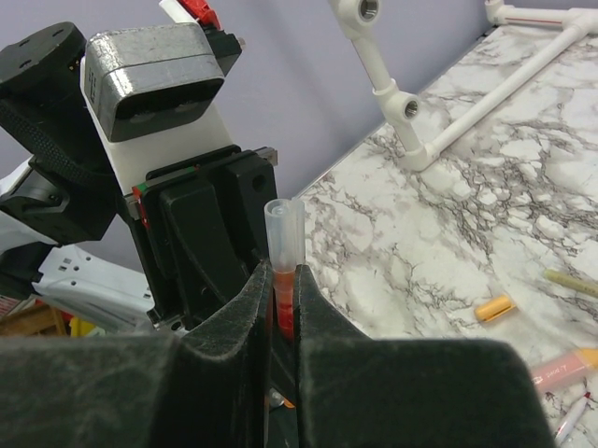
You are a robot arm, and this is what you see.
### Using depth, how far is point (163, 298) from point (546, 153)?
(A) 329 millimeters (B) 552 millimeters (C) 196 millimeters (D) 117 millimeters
B

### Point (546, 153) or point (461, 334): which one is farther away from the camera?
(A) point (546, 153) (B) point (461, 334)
A

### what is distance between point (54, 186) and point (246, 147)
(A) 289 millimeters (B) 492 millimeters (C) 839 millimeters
B

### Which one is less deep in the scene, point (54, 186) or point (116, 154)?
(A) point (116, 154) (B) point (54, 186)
A

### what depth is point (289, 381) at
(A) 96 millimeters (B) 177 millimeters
B

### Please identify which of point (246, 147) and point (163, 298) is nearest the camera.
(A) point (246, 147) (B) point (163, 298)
B

